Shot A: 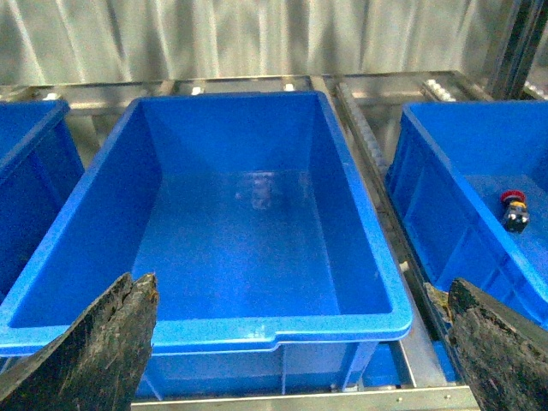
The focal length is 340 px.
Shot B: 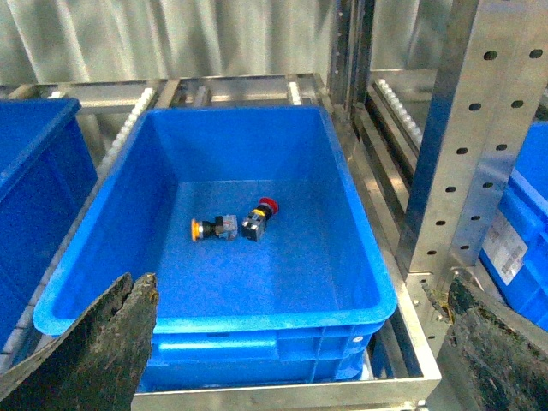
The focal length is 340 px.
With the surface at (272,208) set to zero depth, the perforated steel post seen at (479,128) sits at -0.277 meters.
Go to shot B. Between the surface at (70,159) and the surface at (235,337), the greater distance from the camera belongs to the surface at (70,159).
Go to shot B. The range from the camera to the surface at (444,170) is 0.380 meters.
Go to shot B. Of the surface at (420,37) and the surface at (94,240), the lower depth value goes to the surface at (94,240).
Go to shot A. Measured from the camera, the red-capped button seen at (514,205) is 0.588 meters away.
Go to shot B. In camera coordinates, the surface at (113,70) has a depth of 1.144 meters.
